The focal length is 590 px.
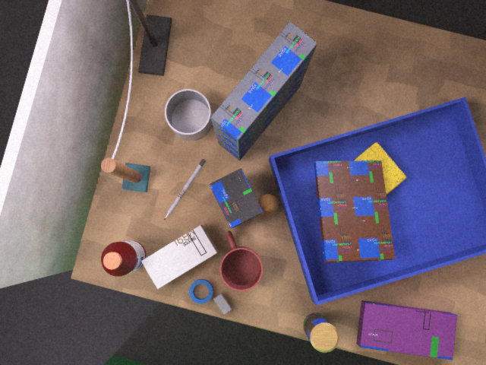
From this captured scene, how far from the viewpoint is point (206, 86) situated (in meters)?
1.230

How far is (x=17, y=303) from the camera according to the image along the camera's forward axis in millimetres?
2051

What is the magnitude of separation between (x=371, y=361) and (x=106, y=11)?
1.476 meters

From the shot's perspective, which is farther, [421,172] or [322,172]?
[421,172]

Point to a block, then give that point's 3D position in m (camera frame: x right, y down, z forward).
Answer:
(222, 303), at (-0.040, 0.241, 1.172)

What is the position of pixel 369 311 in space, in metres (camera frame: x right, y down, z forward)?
(0.248, 0.253, 1.156)

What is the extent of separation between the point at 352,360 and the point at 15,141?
1.500 meters

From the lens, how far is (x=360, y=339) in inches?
45.61

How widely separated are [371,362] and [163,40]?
1.366m

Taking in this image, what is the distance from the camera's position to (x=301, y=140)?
1222 mm

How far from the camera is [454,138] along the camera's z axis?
1.218 meters

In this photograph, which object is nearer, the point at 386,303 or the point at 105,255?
the point at 105,255

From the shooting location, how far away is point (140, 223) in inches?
47.63

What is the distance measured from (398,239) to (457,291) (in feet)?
0.521

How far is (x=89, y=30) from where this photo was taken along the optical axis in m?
1.095

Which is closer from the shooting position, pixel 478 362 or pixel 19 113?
pixel 19 113

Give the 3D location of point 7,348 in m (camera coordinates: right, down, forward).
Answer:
(-0.814, 0.575, 2.040)

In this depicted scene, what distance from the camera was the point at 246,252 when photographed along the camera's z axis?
120.1 centimetres
